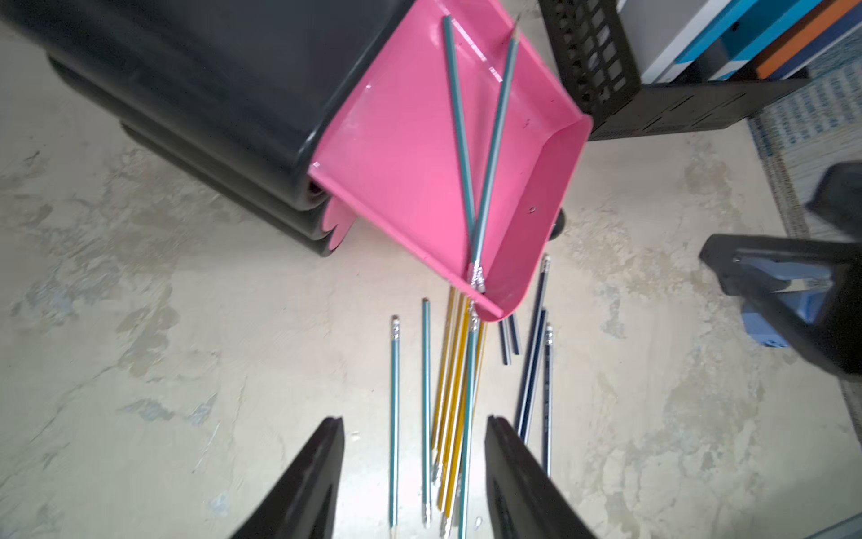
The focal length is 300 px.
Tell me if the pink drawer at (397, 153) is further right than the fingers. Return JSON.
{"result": false}
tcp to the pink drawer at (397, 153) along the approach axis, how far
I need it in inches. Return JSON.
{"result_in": 5.5}
